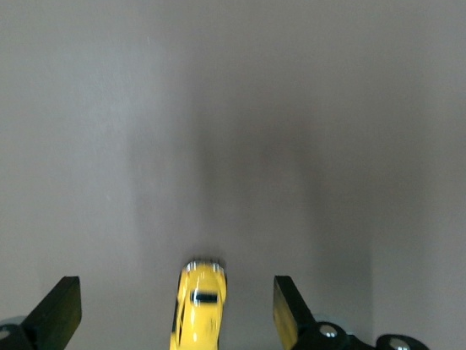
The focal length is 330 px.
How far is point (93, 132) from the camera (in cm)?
29.8
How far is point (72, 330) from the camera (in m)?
0.141
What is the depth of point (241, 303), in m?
0.328
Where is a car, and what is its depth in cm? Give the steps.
Position in the image: (201, 307)
Edges: (176, 307), (222, 313)
Span in pixels = sqrt((222 - 176)**2 + (313 - 307)**2) = 46 px
Real span ~ 4.3 cm
Distance from the camera = focal length * real span / span in pixels = 330 * 4.3 / 46 = 30.8 cm
